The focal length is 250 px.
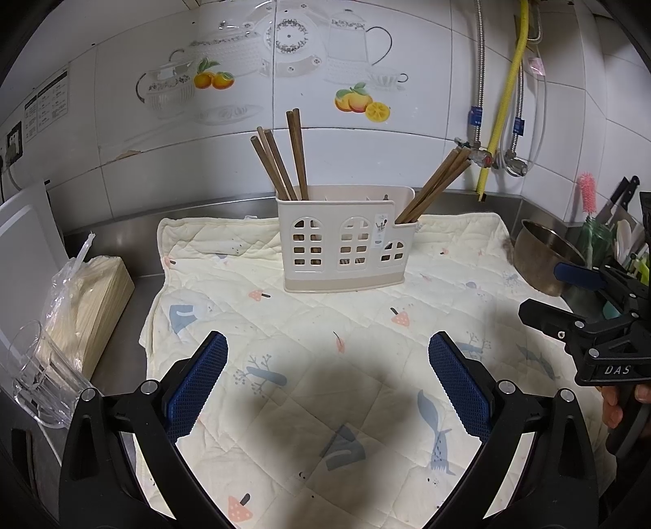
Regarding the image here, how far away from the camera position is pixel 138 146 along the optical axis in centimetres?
29.4

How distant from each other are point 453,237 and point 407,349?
31.5 centimetres

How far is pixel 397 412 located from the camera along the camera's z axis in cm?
21.5

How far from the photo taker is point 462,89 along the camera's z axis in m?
0.357

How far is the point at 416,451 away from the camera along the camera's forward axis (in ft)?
0.578

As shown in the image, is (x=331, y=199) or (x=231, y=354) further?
(x=331, y=199)

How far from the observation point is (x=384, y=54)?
305mm

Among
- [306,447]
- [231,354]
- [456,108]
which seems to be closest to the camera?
[306,447]

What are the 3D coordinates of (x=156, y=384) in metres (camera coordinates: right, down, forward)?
(-0.055, 0.039, 0.059)

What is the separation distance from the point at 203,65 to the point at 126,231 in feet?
1.014

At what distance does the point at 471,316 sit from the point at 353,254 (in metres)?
0.204

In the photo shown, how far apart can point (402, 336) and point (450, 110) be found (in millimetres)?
426

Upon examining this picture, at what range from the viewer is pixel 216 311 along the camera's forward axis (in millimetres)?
319

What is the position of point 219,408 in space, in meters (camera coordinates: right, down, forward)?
(-0.111, 0.149, 0.208)

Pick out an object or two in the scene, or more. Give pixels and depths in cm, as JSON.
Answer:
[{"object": "quilted mat", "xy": [309, 326], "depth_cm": 31.4}, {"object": "cream utensil caddy", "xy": [346, 248], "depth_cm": 33.3}, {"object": "steel bench", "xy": [119, 234], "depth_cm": 33.7}]

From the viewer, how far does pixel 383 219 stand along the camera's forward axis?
31.6 cm

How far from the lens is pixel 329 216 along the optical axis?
303 mm

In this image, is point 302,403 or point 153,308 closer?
point 302,403
